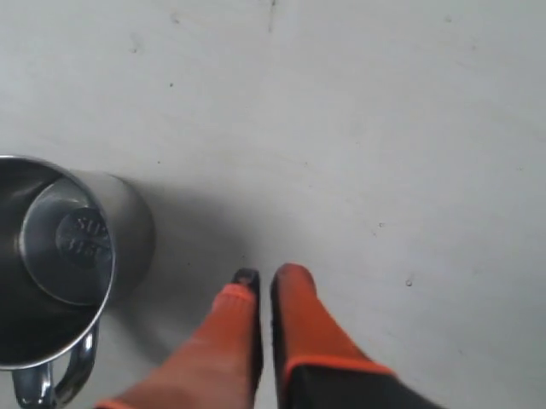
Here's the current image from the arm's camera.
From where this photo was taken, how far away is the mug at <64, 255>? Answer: 240 mm
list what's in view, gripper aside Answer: metal mug, pale scuffed surface
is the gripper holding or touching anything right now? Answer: nothing, it's empty
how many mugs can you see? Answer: There is one mug.
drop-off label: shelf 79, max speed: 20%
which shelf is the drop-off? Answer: shelf 79
